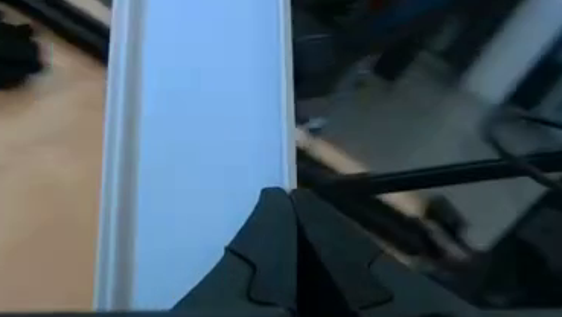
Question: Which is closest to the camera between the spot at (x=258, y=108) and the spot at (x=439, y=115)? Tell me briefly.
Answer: The nearer one is the spot at (x=258, y=108).

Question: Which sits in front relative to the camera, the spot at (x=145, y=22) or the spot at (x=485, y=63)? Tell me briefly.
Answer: the spot at (x=145, y=22)

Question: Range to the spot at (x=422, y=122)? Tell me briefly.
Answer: The camera is 3.75 m from the spot at (x=422, y=122).

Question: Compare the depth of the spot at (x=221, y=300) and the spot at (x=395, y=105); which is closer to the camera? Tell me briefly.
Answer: That would be the spot at (x=221, y=300).

